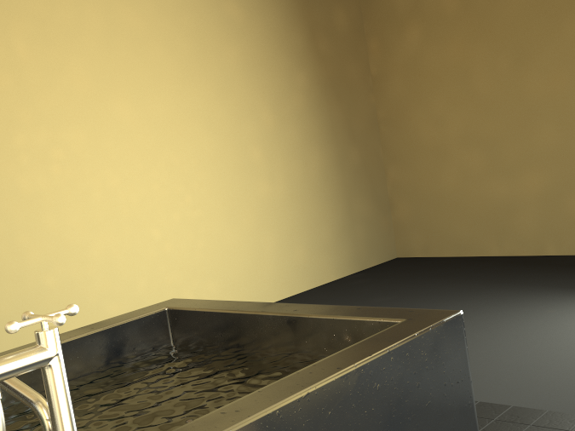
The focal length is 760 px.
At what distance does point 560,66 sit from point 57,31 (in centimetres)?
358

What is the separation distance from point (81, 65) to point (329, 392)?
394 cm

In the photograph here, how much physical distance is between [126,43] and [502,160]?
3.07 meters

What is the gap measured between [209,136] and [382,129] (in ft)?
6.54

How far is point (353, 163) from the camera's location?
6630 millimetres

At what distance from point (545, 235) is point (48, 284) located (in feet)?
12.2

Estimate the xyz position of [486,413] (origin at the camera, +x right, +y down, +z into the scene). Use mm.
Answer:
(796, 792, 2975)

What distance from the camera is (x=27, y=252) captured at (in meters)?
4.52

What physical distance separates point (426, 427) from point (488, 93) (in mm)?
4923

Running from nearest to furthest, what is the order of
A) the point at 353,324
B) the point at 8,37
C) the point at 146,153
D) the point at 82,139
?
1. the point at 353,324
2. the point at 8,37
3. the point at 82,139
4. the point at 146,153

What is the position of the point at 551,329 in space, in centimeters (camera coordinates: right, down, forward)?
(141, 61, 395)

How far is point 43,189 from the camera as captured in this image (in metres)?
4.61

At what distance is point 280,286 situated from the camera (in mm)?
5935

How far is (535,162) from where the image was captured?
587 cm

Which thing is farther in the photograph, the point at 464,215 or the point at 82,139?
the point at 464,215

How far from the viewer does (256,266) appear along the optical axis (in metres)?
5.77

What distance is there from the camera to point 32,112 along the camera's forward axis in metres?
4.58

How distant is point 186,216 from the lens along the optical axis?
5334 millimetres

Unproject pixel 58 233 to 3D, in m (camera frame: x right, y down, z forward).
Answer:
(-1.37, 0.11, 4.66)

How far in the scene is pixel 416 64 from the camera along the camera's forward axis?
650cm

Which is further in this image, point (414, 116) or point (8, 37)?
point (414, 116)

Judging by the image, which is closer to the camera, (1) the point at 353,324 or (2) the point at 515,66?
(1) the point at 353,324

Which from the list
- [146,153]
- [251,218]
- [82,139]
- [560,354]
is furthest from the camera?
[251,218]
